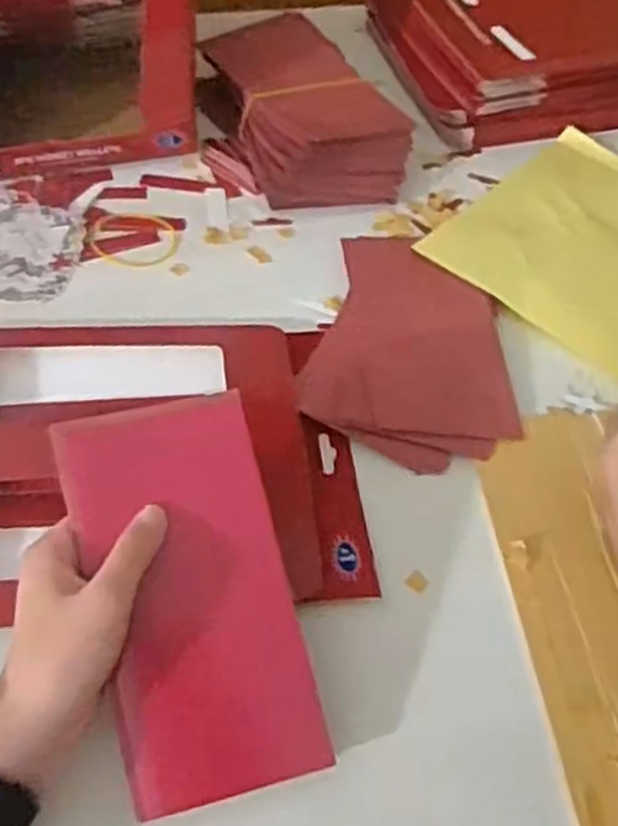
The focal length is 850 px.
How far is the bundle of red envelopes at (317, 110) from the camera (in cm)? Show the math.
Endpoints: (205, 112), (405, 114)
Physical span ≈ 15.6 cm
Span in the image = √((405 − 205)² + (114 − 112)²) = 200 px
Distance = focal length × physical span ÷ span in the image = 850 × 15.6 ÷ 200 = 66.3 cm
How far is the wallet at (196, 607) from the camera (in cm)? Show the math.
Endpoints: (147, 407), (237, 798)
Physical span ≈ 18.4 cm
Span in the image = √((237 − 147)² + (798 − 407)²) = 401 px
Distance = focal length × physical span ÷ span in the image = 850 × 18.4 ÷ 401 = 39.0 cm
